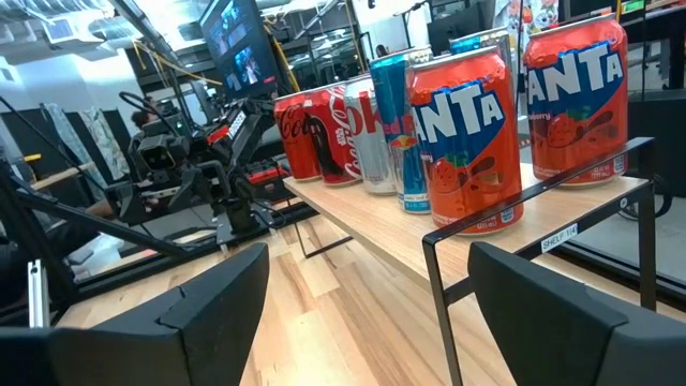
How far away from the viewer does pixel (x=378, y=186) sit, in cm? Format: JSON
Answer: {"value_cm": 37.1}
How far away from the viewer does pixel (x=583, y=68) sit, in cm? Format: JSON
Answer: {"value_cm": 23.9}
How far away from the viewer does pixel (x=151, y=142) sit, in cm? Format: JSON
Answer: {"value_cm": 54.5}
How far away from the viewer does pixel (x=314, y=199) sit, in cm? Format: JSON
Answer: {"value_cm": 42.3}
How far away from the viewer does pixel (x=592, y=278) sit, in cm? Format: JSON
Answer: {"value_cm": 39.4}
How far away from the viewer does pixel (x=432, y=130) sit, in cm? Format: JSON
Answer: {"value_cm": 22.7}
